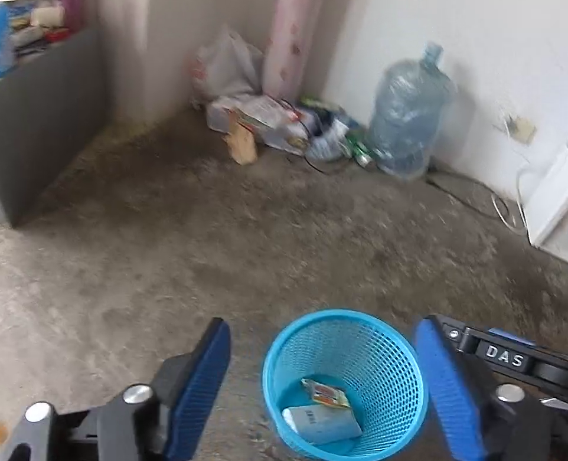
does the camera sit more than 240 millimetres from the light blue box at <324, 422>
yes
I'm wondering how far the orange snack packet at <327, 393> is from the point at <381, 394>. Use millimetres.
approx. 106 millimetres
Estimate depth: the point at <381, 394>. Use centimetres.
approx. 61 centimetres
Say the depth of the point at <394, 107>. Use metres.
approx. 1.17 metres
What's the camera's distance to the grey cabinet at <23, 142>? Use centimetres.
approx. 80 centimetres
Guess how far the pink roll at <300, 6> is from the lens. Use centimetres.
approx. 114 centimetres
